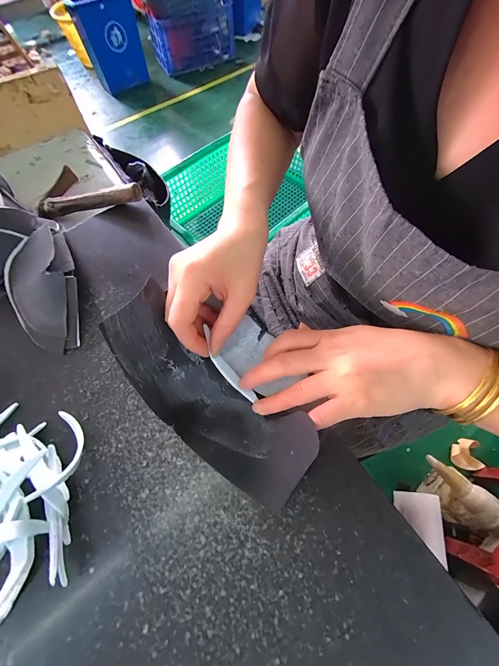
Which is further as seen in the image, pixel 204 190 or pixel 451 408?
pixel 204 190

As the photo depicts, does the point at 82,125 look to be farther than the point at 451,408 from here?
Yes

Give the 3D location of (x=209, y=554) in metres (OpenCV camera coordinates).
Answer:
(-0.029, 0.161, 0.200)

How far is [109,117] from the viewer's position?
1.898m

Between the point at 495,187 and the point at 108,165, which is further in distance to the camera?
the point at 108,165

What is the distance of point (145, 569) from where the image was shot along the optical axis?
198 mm

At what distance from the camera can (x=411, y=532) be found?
0.198m

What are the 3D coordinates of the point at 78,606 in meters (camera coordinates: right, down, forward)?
(-0.119, 0.191, 0.191)

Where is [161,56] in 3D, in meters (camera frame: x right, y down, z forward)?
(-0.652, -2.040, 2.017)

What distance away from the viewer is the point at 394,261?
0.596 feet

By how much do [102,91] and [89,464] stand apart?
8.705 feet

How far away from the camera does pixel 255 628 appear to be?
182mm

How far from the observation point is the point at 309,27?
202mm

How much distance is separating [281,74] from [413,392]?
11.18 inches

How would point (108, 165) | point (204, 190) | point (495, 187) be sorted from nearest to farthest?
point (495, 187), point (108, 165), point (204, 190)

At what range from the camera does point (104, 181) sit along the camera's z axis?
44.3cm

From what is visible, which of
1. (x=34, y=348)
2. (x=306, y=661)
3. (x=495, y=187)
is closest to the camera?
(x=495, y=187)

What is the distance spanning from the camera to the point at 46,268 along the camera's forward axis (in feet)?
0.925

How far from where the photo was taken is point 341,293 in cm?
32.9

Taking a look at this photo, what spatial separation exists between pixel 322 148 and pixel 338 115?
0.089 feet

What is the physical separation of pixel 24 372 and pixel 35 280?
3.73 inches

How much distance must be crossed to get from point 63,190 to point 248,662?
0.565m

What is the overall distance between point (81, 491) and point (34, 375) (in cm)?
12.3
